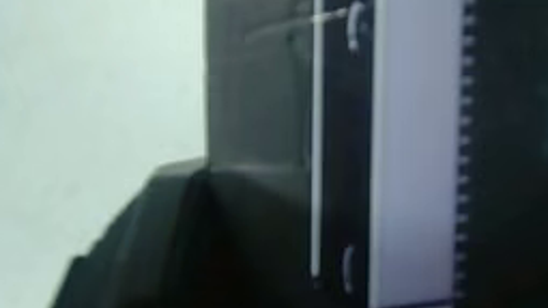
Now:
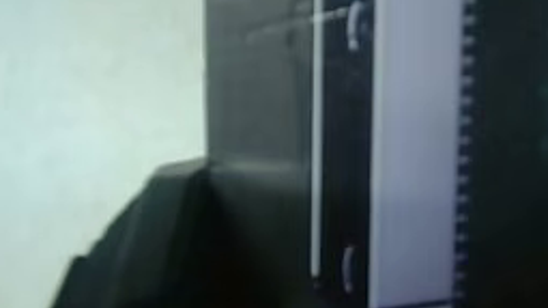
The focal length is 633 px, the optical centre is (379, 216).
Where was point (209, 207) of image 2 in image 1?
on the gripper
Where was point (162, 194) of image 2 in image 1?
on the gripper
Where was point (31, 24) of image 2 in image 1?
out of view
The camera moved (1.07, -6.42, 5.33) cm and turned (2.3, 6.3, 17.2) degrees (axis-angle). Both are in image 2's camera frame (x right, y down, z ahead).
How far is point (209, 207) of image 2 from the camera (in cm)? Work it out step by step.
Match in image 1: it moves with the camera, so can't triangulate
Depth ≈ 9.8 cm
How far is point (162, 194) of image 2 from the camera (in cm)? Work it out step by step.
Match in image 1: it moves with the camera, so can't triangulate
Depth ≈ 9.2 cm
